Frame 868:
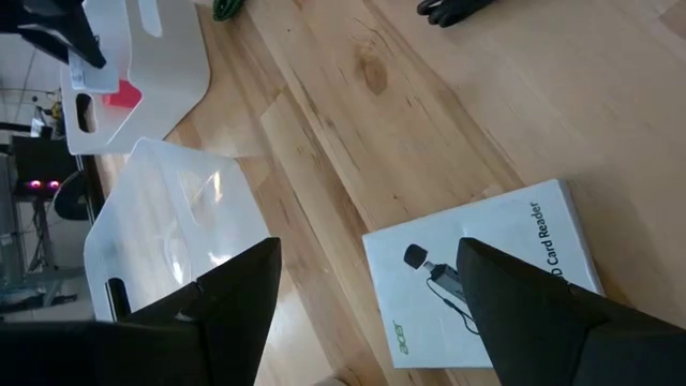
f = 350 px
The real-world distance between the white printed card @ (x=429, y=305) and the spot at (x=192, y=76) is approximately 31 cm.
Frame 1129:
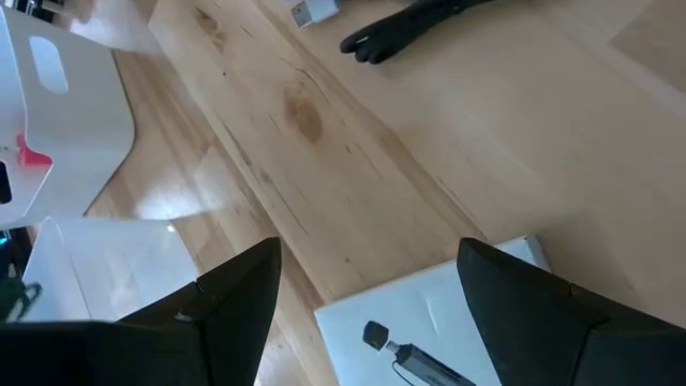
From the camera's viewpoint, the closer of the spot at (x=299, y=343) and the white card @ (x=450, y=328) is the white card @ (x=450, y=328).
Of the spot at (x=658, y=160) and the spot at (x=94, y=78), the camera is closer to the spot at (x=658, y=160).
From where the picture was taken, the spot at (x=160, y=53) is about 30 cm away.
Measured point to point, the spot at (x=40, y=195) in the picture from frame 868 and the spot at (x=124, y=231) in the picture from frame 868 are 361 cm apart.
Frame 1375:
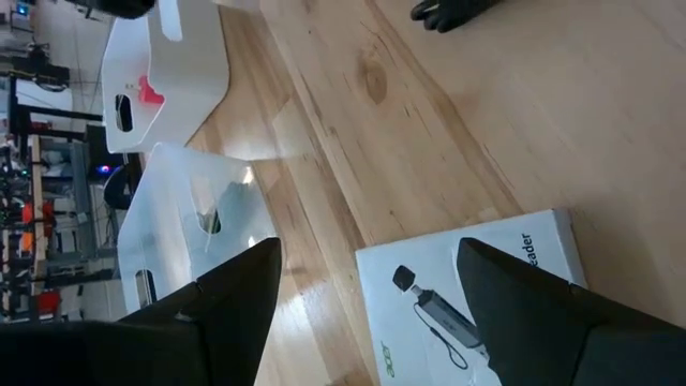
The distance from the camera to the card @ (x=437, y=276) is 18 cm.
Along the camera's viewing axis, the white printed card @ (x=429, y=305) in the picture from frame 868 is 20 cm out.
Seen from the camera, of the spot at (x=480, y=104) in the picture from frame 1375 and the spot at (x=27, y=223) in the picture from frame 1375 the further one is the spot at (x=27, y=223) in the picture from frame 1375.
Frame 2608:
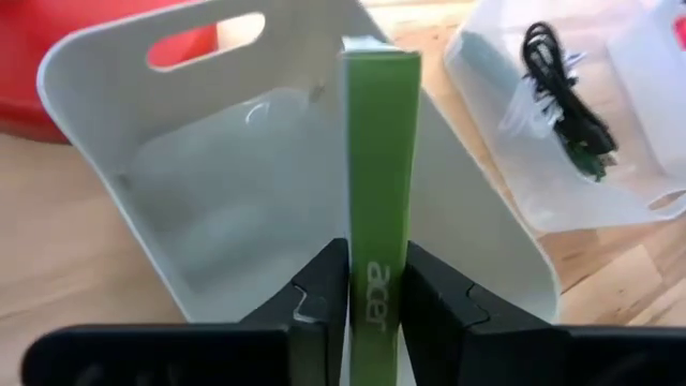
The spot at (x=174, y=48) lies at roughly 19 cm from the camera.
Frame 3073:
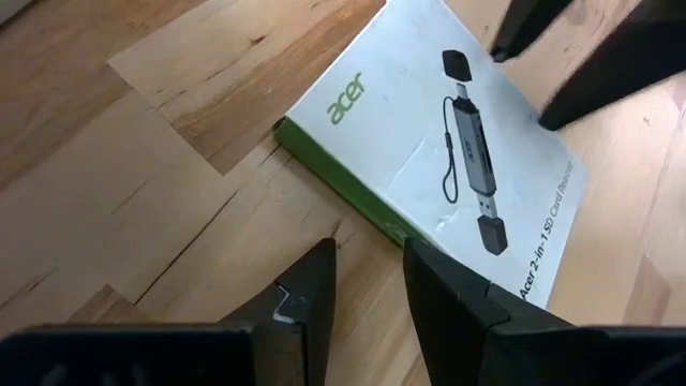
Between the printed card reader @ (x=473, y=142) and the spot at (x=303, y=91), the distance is 7 cm.
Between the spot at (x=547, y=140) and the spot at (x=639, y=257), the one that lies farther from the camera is the spot at (x=639, y=257).
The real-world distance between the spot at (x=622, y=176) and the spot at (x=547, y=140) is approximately 9 cm.
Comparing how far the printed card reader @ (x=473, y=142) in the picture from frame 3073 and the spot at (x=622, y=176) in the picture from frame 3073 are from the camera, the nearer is the printed card reader @ (x=473, y=142) in the picture from frame 3073.
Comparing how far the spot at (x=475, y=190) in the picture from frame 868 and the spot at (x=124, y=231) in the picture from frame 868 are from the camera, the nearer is the spot at (x=475, y=190) in the picture from frame 868.
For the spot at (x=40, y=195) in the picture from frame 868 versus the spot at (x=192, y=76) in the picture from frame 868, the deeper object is the spot at (x=40, y=195) in the picture from frame 868.
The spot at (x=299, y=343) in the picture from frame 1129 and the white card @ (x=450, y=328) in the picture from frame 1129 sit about 11 cm from each other.
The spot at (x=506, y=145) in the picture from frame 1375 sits 17 cm from the camera.
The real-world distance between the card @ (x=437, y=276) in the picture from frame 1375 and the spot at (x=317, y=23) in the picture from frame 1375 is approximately 21 cm.
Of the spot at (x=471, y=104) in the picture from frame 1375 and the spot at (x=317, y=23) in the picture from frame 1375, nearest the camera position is the spot at (x=471, y=104) in the picture from frame 1375.
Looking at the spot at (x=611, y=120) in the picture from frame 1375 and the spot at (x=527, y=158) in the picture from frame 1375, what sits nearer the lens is the spot at (x=611, y=120) in the picture from frame 1375.
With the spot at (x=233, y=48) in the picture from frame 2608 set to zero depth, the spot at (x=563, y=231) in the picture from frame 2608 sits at 11 cm.
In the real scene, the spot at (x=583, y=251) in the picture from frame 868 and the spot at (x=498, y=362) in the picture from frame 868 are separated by 10 cm, point to point.
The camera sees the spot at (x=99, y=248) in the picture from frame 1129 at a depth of 23 cm.
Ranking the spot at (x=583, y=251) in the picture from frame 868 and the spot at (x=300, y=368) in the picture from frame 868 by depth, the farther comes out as the spot at (x=300, y=368) in the picture from frame 868.
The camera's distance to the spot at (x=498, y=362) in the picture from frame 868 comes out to 8 cm.
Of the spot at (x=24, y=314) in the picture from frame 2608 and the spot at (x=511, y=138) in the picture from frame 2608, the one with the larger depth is the spot at (x=511, y=138) in the picture from frame 2608.
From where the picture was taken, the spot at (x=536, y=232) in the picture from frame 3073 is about 14 cm away.
